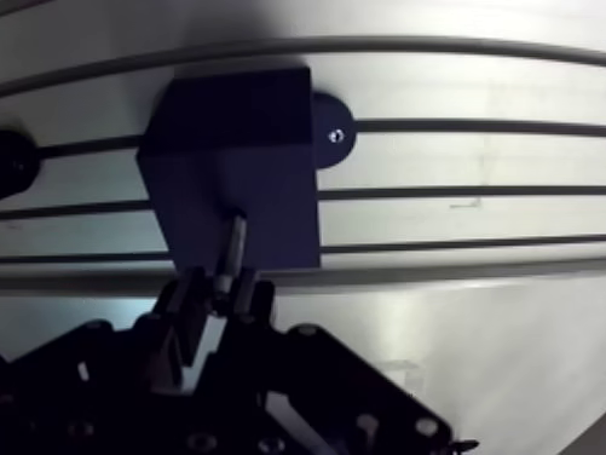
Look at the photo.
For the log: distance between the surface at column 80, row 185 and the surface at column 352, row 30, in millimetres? 197
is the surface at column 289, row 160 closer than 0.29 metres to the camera yes
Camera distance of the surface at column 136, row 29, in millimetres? 210
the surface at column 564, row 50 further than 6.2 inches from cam yes
